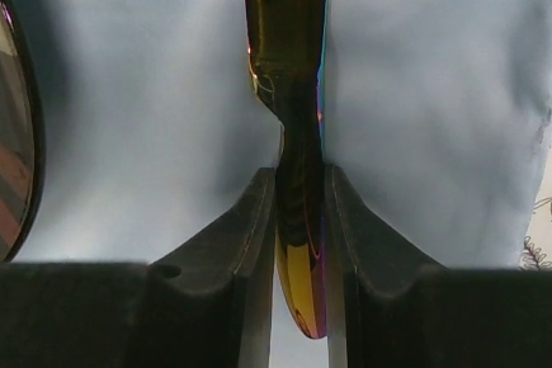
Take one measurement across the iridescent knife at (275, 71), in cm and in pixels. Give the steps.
Physical size ≈ 1.7 cm
Opposite edges: (250, 71), (320, 72)
Size in pixels = sqrt((320 - 250)^2 + (72 - 71)^2) = 70 px
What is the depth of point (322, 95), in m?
0.13
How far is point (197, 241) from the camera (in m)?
0.09
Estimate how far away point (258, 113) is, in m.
0.14
